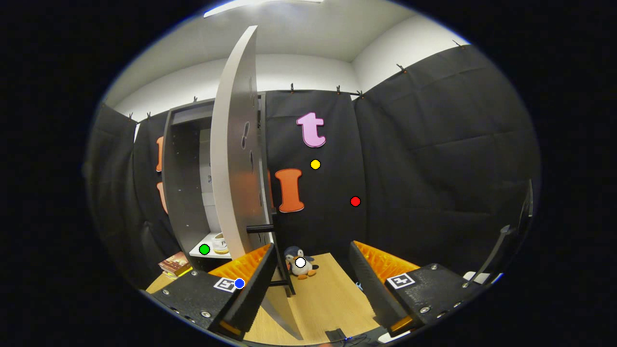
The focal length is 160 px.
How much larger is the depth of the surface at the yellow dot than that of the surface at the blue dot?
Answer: 96.7 cm
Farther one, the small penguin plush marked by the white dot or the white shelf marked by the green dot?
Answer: The small penguin plush
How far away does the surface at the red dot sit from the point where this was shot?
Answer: 106.2 cm
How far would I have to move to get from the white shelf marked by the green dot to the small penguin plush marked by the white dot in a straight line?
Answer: 47.6 cm
